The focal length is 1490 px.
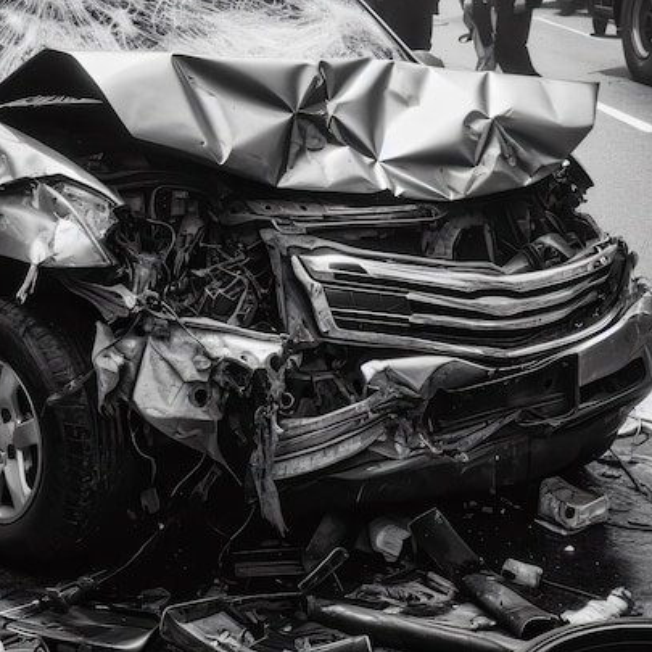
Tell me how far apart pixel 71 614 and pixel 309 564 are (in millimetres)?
642

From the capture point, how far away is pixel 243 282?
394 centimetres

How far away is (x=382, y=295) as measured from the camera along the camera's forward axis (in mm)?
3849

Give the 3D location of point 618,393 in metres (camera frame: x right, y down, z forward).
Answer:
(0.83, 0.19, 4.26)

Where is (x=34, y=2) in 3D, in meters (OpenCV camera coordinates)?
(-0.97, -1.08, 4.92)

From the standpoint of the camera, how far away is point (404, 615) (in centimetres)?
385

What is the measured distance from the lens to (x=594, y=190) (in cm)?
1000

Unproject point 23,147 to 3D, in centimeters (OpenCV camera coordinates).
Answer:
(-83, -49, 404)

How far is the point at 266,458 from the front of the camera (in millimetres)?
3714

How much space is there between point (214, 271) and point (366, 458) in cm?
65

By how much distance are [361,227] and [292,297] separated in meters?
0.41

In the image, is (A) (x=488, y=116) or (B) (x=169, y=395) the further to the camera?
(A) (x=488, y=116)

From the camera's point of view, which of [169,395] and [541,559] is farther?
[541,559]

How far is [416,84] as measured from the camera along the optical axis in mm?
4665

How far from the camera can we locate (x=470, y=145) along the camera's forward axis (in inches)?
175

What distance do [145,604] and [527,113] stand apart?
190cm

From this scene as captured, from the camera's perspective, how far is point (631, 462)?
5.12 meters

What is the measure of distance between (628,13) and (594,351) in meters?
12.4

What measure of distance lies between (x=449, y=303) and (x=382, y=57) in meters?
1.77

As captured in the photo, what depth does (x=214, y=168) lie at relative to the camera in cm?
401
